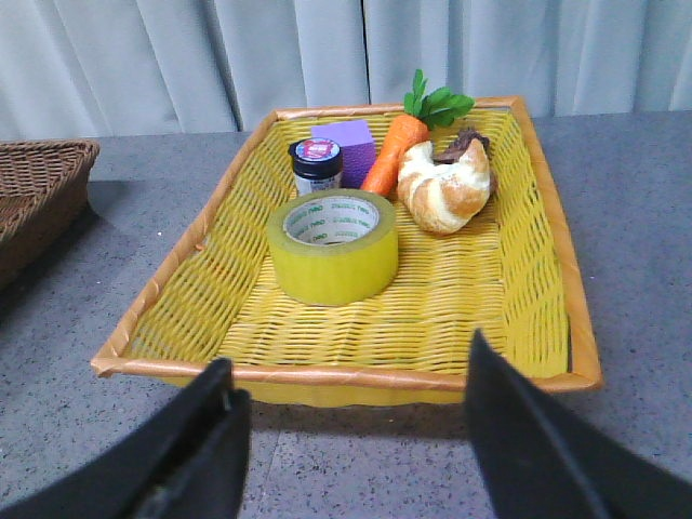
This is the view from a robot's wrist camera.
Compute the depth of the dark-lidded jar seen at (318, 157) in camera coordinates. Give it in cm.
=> 48.6 cm
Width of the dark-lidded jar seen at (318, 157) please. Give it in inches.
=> 1.8 in
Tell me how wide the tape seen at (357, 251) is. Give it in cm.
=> 10.3 cm
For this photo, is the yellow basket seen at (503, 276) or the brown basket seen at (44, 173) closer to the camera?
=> the yellow basket
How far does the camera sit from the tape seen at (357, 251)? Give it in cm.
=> 40.8 cm
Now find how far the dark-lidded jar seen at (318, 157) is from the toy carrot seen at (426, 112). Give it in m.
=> 0.157 m
